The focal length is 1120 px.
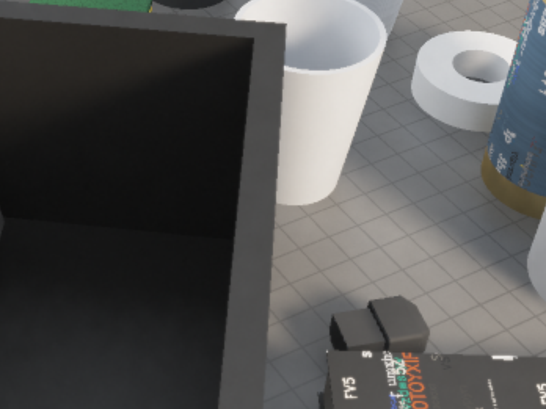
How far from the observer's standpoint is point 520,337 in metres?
0.524

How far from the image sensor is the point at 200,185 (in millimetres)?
527

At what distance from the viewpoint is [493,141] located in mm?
589

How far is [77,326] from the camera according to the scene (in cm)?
49.7
